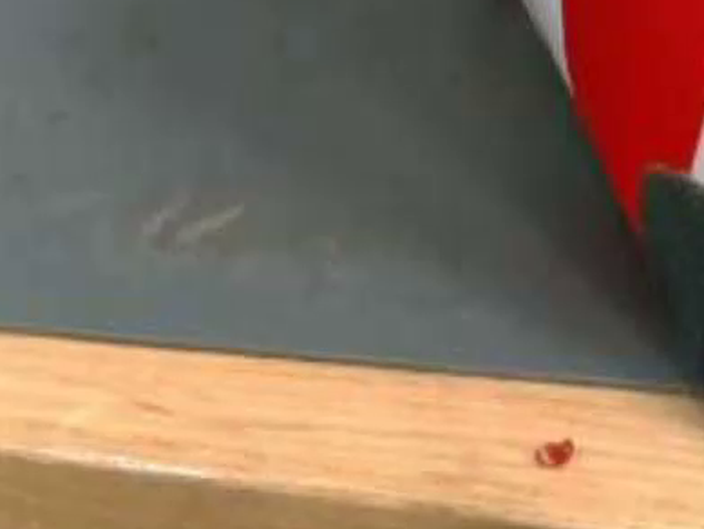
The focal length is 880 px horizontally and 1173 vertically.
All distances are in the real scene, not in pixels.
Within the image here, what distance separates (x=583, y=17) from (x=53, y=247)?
0.161 meters

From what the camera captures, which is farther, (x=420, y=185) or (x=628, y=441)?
(x=420, y=185)

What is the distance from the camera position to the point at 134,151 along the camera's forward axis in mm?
300

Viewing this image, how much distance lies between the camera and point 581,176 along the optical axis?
0.297 m

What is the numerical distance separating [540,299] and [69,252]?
137mm

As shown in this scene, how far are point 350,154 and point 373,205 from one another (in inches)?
1.00

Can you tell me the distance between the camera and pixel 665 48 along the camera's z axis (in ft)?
0.716

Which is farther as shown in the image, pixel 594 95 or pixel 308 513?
pixel 594 95

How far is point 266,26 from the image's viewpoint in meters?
0.374

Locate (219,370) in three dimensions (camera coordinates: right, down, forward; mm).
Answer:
(-35, 21, 232)

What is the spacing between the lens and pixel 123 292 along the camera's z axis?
25.1cm

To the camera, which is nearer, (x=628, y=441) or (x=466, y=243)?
(x=628, y=441)

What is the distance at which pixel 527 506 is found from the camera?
0.208 m

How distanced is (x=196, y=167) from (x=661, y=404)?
0.493ft

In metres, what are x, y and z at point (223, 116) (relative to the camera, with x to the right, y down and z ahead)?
(-0.047, -0.041, 0.318)

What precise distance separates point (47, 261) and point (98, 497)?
6.8cm

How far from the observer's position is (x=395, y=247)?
26.9 cm

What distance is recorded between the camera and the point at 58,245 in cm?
26.3

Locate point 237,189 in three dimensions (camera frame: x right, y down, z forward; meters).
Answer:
(-0.038, -0.019, 0.286)

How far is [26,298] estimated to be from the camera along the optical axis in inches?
9.68

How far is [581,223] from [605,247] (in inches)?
0.43
